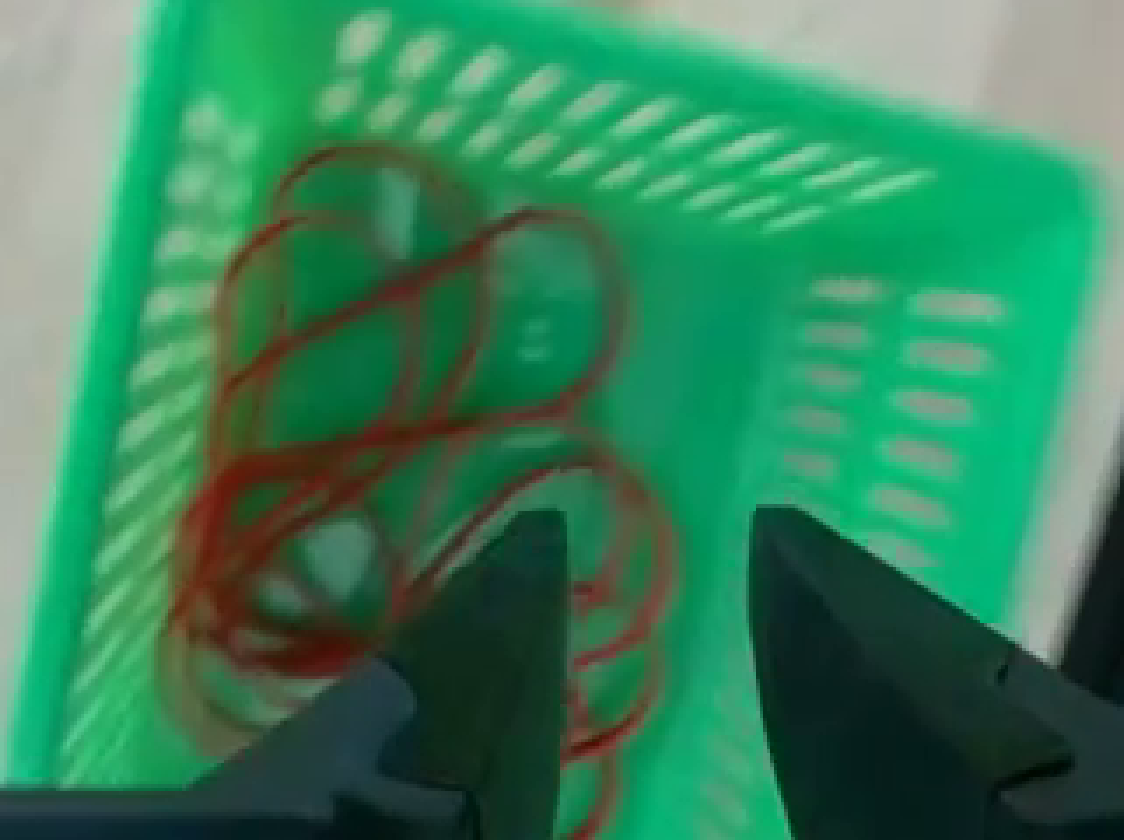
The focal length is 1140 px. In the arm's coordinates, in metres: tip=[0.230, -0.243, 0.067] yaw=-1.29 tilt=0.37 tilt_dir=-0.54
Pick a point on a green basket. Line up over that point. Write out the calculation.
Green basket: pixel (495, 393)
Going straight down, the gripper lands at: (507, 442)
Error right in the image: about -0.002 m
Error up in the image: about 0.008 m
Image right, in the arm's axes = (cos(yaw), sin(yaw)) = (cos(-1.29), sin(-1.29)) = (0.277, -0.961)
Image up, in the arm's axes = (-sin(yaw), cos(yaw)) = (0.961, 0.277)
Move = error right * image right + error up * image up = -0.002 * (0.277, -0.961) + 0.008 * (0.961, 0.277) = (0.007, 0.004) m
Goal = tip + move = (0.230, -0.243) + (0.007, 0.004) = (0.237, -0.239) m
Distance to move = sqrt(0.007^2 + 0.004^2) = 0.008 m
Already lined up (within 0.02 m)? 0.008 < 0.02, so yes
